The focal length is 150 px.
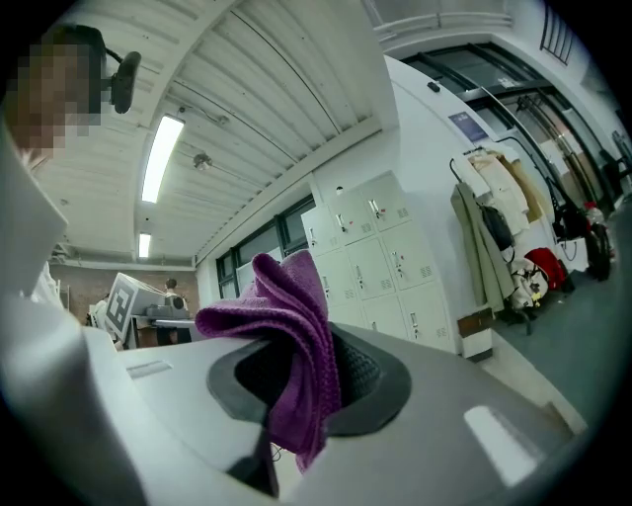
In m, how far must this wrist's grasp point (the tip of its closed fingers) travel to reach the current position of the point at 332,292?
1.183

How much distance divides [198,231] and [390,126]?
13.034 feet

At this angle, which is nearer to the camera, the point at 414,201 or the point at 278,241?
the point at 414,201

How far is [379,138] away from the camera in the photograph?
1564mm

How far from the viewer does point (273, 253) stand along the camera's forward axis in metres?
2.764

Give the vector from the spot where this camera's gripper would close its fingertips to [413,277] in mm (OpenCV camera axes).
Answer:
(724, 141, 835)

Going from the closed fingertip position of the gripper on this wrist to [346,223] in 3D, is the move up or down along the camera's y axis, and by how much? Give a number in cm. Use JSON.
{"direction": "up", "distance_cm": 27.5}

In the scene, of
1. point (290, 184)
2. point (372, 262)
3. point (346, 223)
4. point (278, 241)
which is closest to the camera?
point (372, 262)

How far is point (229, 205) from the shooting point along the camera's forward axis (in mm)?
2470

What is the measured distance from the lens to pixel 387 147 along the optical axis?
151.2 cm

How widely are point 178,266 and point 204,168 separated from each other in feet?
12.535

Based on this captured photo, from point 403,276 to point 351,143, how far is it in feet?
5.722

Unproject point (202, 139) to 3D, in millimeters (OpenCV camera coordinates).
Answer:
(-1244, -1249, 1228)

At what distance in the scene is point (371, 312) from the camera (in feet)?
3.477

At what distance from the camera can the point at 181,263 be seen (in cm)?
359.0

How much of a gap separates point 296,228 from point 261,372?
2.547 meters

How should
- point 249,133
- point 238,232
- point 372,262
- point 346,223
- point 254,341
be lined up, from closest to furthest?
1. point 254,341
2. point 372,262
3. point 346,223
4. point 249,133
5. point 238,232

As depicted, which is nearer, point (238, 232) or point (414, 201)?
point (414, 201)

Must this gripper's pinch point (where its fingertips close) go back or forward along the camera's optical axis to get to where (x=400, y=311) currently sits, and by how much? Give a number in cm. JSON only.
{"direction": "forward", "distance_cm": 85.0}

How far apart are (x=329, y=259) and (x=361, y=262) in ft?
0.923

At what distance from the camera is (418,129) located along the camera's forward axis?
1.307 meters

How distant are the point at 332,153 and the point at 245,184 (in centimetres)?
140.7

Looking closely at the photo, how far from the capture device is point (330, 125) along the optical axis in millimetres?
1576

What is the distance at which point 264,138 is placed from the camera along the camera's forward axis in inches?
60.46

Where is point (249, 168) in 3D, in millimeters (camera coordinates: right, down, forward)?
(-910, -1169, 1890)

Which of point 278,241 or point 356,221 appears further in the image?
point 278,241

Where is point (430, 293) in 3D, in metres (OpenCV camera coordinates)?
(0.822, 0.302, 0.869)
